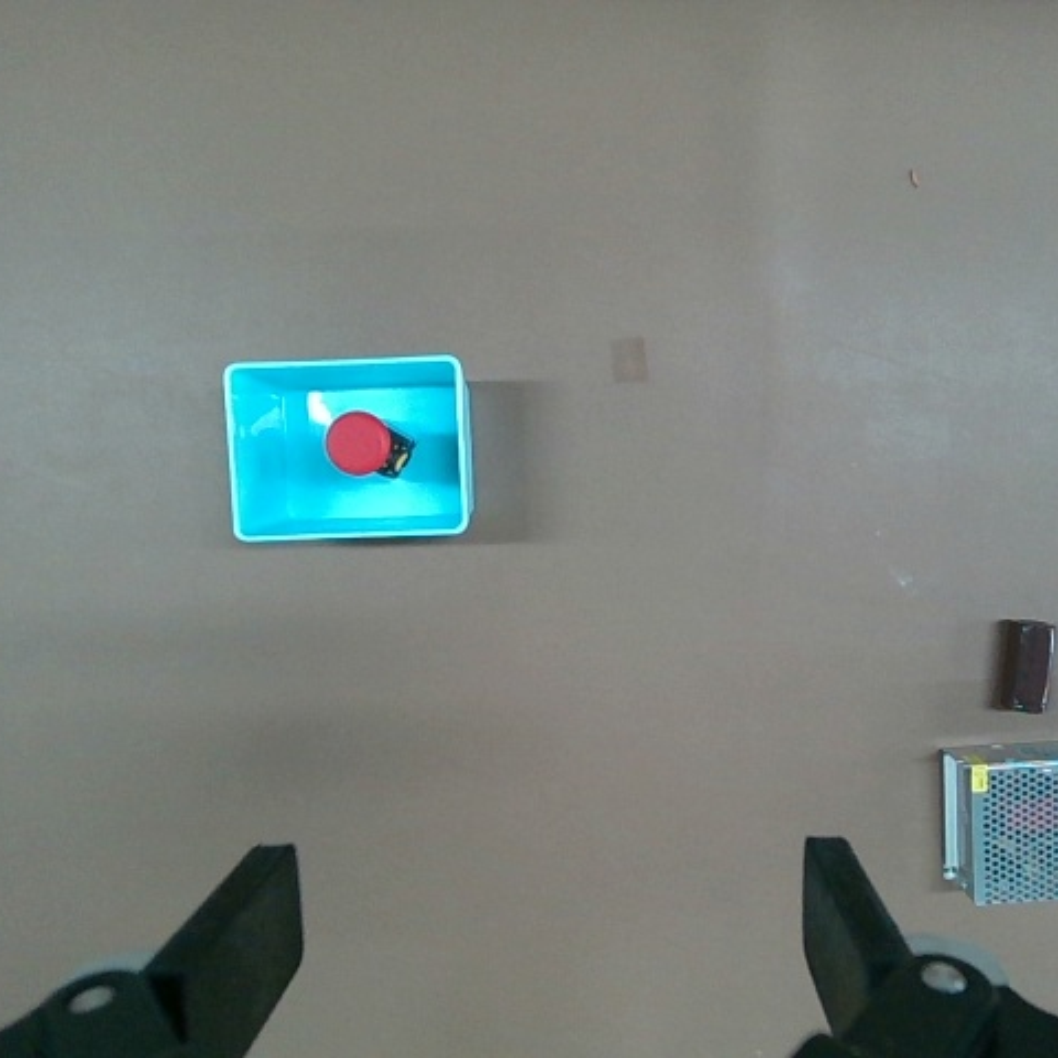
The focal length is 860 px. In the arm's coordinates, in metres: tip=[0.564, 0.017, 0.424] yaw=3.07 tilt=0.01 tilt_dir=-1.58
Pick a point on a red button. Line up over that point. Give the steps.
Red button: at (355, 441)
Spot straight below the gripper: (597, 580)
Gap right in the image: about -0.143 m
Gap up in the image: about 0.097 m
Image right, in the arm's axes = (cos(yaw), sin(yaw)) = (cos(3.07), sin(3.07)) = (-0.997, 0.072)
Image up, in the arm's axes = (-sin(yaw), cos(yaw)) = (-0.072, -0.997)
Move = gap right * image right + gap up * image up = -0.143 * (-0.997, 0.072) + 0.097 * (-0.072, -0.997) = (0.136, -0.107) m
Goal = tip + move = (0.564, 0.017) + (0.136, -0.107) = (0.700, -0.090) m
Distance to move = sqrt(0.136^2 + (-0.107)^2) = 0.173 m
Lined up before the move (within 0.02 m)? 0.173 >= 0.02, so no
